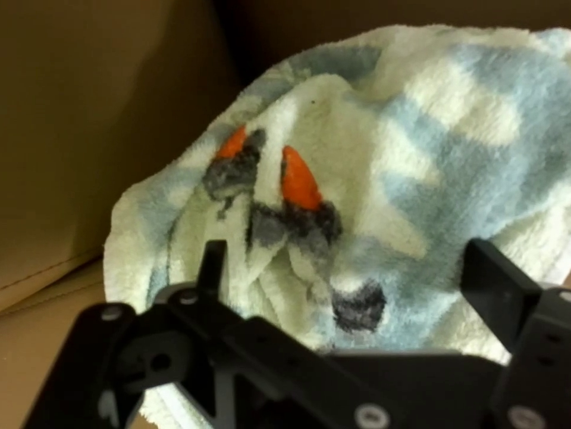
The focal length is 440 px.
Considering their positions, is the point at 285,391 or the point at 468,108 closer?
the point at 285,391

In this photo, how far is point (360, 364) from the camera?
95 millimetres

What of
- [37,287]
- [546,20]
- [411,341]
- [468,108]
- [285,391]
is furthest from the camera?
[546,20]

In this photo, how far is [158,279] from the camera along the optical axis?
0.18m

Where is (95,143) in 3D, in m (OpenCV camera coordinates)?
(-0.098, -0.037, 0.221)

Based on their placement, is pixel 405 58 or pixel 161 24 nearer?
pixel 405 58

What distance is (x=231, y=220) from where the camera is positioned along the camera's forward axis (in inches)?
6.99

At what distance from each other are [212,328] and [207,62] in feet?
0.97

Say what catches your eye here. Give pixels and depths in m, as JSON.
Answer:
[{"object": "printed towel", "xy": [389, 179], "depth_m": 0.157}]

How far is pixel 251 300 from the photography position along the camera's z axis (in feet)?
0.58

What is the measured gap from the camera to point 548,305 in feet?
0.38

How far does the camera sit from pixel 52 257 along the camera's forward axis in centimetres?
19.9

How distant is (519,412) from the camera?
72mm

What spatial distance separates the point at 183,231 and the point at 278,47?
0.28m

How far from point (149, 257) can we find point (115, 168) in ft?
0.26

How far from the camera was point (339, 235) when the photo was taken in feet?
0.53

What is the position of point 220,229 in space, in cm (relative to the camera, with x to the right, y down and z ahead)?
(-2.7, 0.6, 17.8)

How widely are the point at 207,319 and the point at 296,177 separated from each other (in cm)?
7.9
